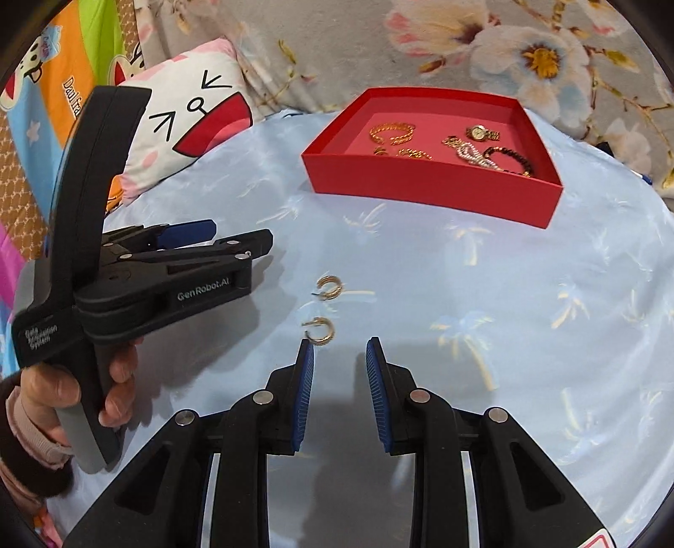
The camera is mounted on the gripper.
(1) Which of the spot at (372, 69) and the spot at (403, 326) is the camera farther from?
A. the spot at (403, 326) B. the spot at (372, 69)
Solution: B
(2) What's the distance from my viewpoint to the spot at (303, 71)?
A. 0.22 m B. 0.41 m C. 0.11 m D. 0.06 m
Solution: B
(3) Does the gap between the lens and the spot at (319, 408) exceed 0.17 m?
A. Yes B. No
Solution: B
(4) Need depth of the spot at (134, 263) from the camera.
A. 0.09 m B. 0.16 m
Solution: A
(5) quick check: the spot at (331, 490) or the spot at (507, 167) closer to cam?
A. the spot at (331, 490) B. the spot at (507, 167)
Solution: A
